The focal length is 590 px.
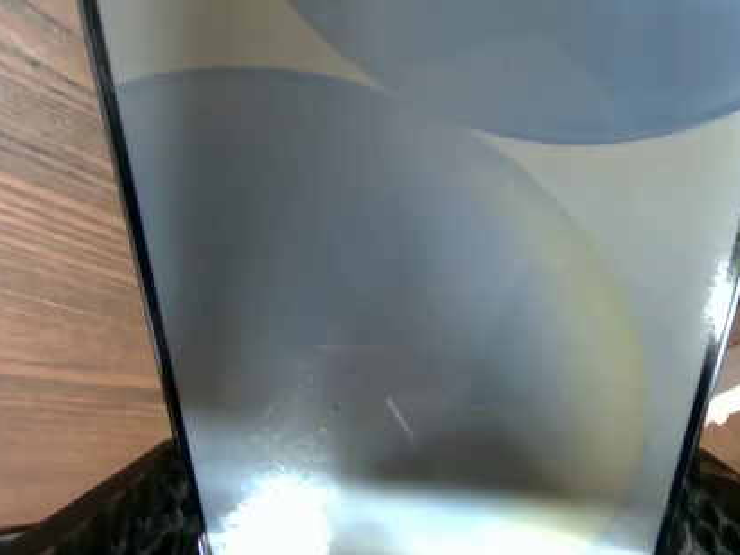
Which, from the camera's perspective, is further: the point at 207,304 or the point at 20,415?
the point at 20,415

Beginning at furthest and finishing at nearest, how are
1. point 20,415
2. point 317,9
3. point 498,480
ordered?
point 20,415 > point 498,480 > point 317,9

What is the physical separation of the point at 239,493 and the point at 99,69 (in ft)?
0.200

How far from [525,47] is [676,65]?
0.016m

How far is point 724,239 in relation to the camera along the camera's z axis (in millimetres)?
63

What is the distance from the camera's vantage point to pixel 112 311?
198 millimetres

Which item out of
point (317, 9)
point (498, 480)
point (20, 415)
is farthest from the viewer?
point (20, 415)

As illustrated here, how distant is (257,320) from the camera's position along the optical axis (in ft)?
0.256

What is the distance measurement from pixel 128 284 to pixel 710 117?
171mm

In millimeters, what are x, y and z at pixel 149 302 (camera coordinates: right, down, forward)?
(-28, 3, 80)

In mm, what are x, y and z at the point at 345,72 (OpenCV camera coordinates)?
(-2, -22, 63)

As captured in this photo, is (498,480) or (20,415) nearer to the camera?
(498,480)

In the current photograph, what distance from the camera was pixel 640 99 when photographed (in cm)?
5.9

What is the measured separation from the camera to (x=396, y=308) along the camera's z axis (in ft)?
0.243

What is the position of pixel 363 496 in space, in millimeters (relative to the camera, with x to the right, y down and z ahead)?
(-1, 33, 88)

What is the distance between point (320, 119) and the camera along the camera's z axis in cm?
6.6

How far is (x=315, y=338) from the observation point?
0.078 m

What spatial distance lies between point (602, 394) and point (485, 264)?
0.95 inches

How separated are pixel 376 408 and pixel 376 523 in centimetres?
2.1

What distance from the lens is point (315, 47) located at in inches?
2.46

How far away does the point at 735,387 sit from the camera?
12.83 inches

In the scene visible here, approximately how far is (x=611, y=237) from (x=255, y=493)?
0.208ft
